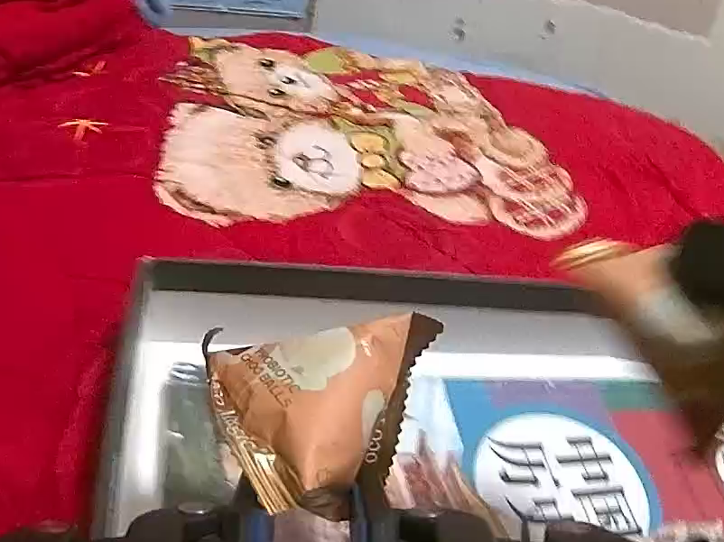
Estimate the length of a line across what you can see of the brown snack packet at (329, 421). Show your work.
Physical size ≈ 4.1 cm
Edges: (322, 331), (338, 519)
Size in pixels = √((338 - 322)² + (519 - 331)²) = 189 px
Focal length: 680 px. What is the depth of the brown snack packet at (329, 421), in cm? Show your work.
Depth = focal length × physical size / size in pixels = 680 × 4.1 / 189 = 14.8 cm
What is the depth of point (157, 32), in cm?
55.9
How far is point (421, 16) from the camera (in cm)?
86.6
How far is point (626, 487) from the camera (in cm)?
23.0
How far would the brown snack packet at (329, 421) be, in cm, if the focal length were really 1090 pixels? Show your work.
Depth = focal length × physical size / size in pixels = 1090 × 4.1 / 189 = 23.6 cm
